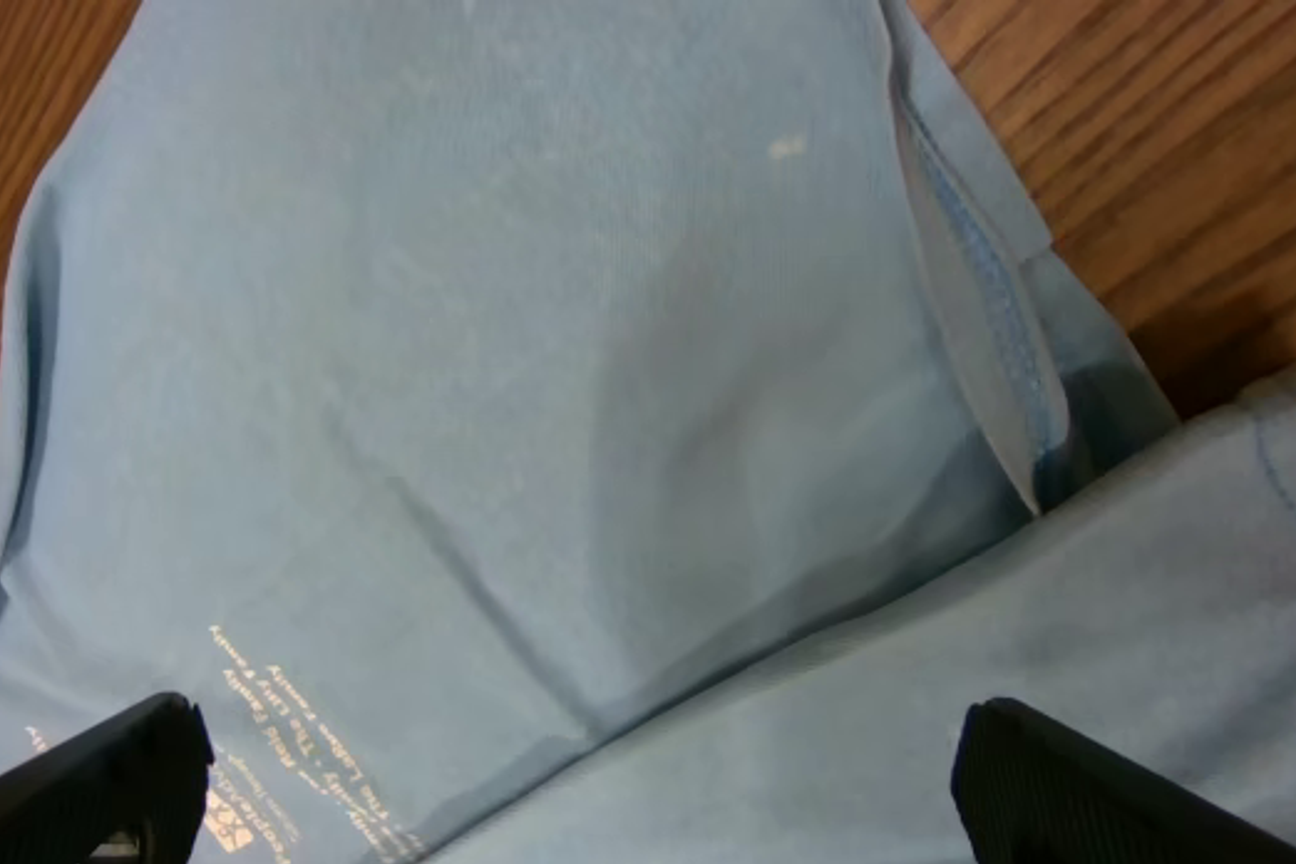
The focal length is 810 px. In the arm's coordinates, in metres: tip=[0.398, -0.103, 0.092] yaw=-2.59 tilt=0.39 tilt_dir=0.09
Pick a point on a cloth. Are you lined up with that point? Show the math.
Cloth: pixel (564, 346)
Going straight down, the gripper lands at: (732, 492)
Error right in the image ≈ -0.042 m
Error up in the image ≈ 0.032 m
Image right, in the arm's axes = (cos(yaw), sin(yaw)) = (cos(-2.59), sin(-2.59)) = (-0.852, -0.524)
Image up, in the arm's axes = (-sin(yaw), cos(yaw)) = (0.524, -0.852)
Move = error right × image right + error up × image up = -0.042 × (-0.852, -0.524) + 0.032 × (0.524, -0.852) = (0.053, -0.005) m
Target = tip + move = (0.398, -0.103) + (0.053, -0.005) = (0.451, -0.108) m
Distance to move = √(0.053² + (-0.005)²) = 0.053 m
Lined up (within 0.02 m)? 0.053 ≥ 0.02, so no
